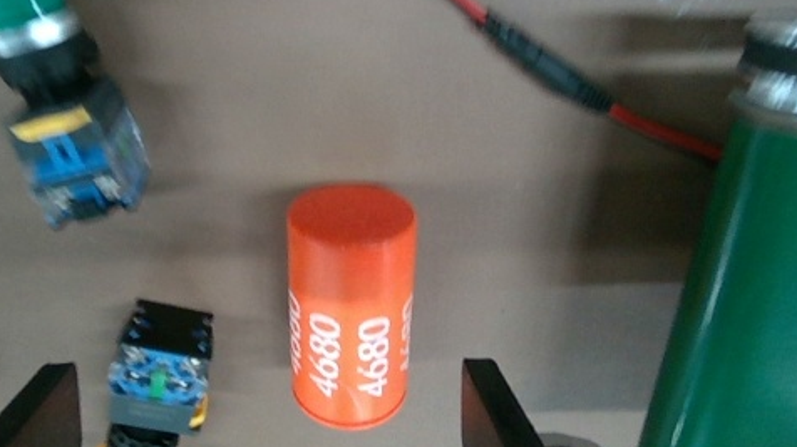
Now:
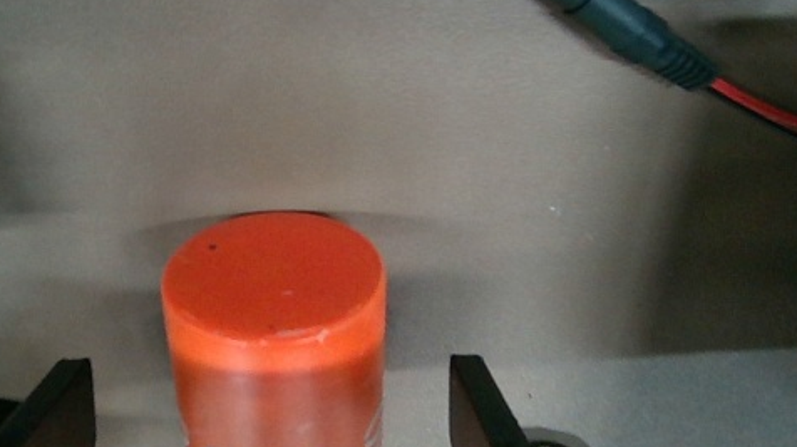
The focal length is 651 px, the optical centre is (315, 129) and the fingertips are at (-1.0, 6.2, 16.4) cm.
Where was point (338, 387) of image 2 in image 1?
[389, 277]
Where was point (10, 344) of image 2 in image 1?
[174, 266]
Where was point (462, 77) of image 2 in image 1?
[462, 105]
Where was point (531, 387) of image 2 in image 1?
[503, 304]
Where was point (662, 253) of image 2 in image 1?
[585, 216]
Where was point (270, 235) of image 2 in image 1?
[347, 194]
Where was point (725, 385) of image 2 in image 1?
[632, 309]
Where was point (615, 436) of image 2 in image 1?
[561, 340]
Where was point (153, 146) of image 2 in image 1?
[277, 142]
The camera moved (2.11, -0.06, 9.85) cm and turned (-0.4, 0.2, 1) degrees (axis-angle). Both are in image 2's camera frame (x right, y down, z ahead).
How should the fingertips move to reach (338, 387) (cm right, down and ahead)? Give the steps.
In image 1: (389, 277)
Lens distortion: small
With the camera's turn undone = (389, 277) rotated by (0.4, -0.2, -1) degrees = (389, 271)
Shift in y = 271 - 387 = -116 px
Pixels from centre = 271 - 129 = 142 px
Depth = (focal length * move down - pixels from centre * move ahead) / shift = (651 * (-0.06) - 142 * 9.85) / (-116) = (-39.06 - 1398.7) / (-116) = -1437.76 / (-116) = 12.4 cm
Right of the camera = (x - centre x) * depth / focal length = (338 - 315) * 12.4 / 651 = 0.4 cm
Down from the camera = (y - centre y) * depth / focal length = (387 - 129) * 12.4 / 651 = 4.9 cm
From the fingertips = (right, down, depth) - fingertips = (0.4, 4.9, 12.4) - (-1.0, 6.2, 16.4) = (1.4, -1.3, -4.0) cm
Is that point where the fingertips would close? maybe
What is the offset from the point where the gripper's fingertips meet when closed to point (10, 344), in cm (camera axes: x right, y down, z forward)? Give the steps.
In image 1: (174, 266)
Lens distortion: small
With the camera's turn undone = (174, 266) rotated by (0.4, -0.2, -1) degrees = (174, 264)
Shift in x = 174 - 10 = 164 px
Pixels from centre = 174 - 315 = -141 px
Depth = (focal length * move right - pixels from centre * move ahead) / shift = (651 * 2.11 - (-141) * 9.85) / 164 = (1373.61 - (-1388.85)) / 164 = 2762.46 / 164 = 16.8 cm
Right of the camera = (x - centre x) * depth / focal length = (10 - 315) * 16.8 / 651 = -7.9 cm
Down from the camera = (y - centre y) * depth / focal length = (344 - 129) * 16.8 / 651 = 5.5 cm
From the fingertips = (right, down, depth) - fingertips = (-7.9, 5.5, 16.8) - (-1.0, 6.2, 16.4) = (-6.9, -0.7, 0.4) cm
Is that point where the fingertips would close? no
